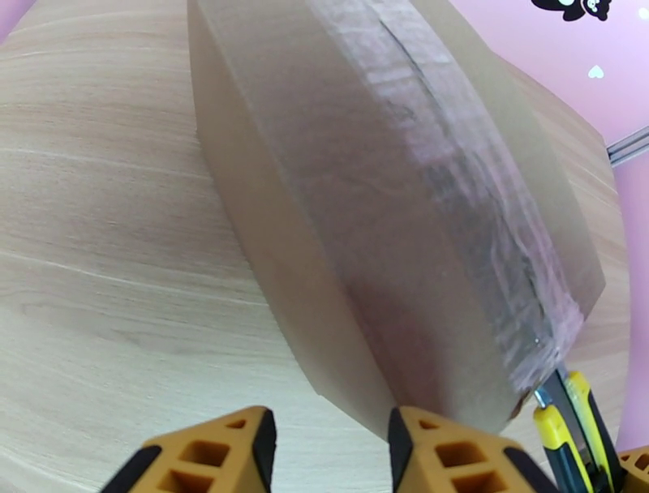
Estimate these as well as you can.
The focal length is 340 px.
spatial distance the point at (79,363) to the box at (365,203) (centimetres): 23.7
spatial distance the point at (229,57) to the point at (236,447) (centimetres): 10.9
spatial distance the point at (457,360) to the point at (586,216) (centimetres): 49.3
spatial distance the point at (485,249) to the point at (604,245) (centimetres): 52.3
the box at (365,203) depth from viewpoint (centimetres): 9.2
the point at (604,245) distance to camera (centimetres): 42.2
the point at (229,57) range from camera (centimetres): 9.1
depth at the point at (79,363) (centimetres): 18.7
